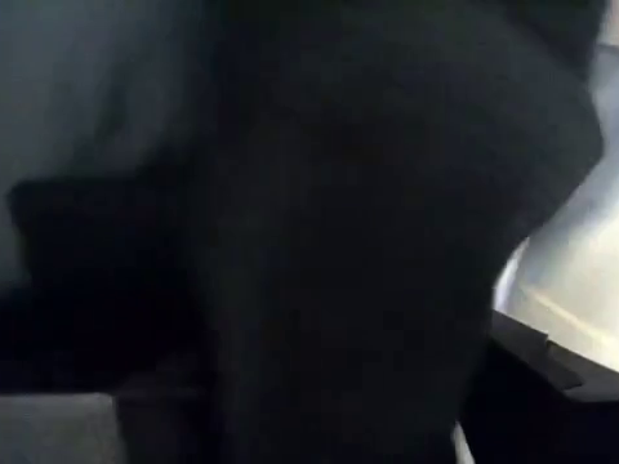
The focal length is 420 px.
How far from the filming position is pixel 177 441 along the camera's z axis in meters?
0.05

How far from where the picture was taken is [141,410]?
0.129ft

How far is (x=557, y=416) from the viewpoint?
0.06m

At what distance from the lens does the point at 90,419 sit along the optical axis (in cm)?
3.6

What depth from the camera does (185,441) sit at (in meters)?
0.05

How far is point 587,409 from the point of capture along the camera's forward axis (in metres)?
0.05

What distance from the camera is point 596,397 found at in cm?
5.4

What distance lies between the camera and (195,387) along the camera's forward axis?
0.191ft

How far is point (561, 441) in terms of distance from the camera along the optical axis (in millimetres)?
56
